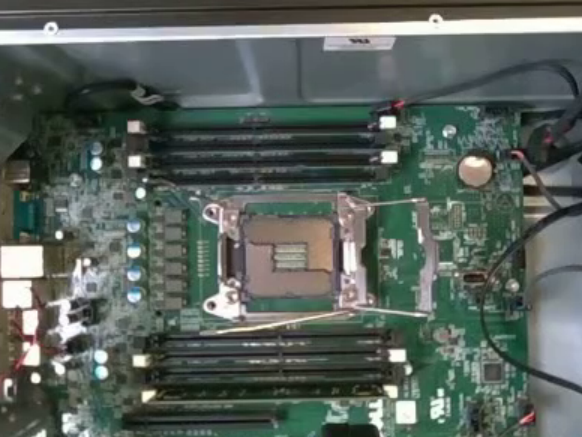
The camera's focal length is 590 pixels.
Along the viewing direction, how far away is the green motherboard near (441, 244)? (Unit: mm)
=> Its depth is about 353 millimeters.
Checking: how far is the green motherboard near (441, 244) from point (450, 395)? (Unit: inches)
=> approx 3.6 inches
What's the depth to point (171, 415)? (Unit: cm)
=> 35.1 centimeters.
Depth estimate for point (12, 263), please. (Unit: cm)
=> Point (12, 263) sits about 33.1 centimeters away.
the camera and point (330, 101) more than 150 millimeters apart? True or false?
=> true
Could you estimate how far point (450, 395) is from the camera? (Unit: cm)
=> Point (450, 395) sits about 35.0 centimeters away.
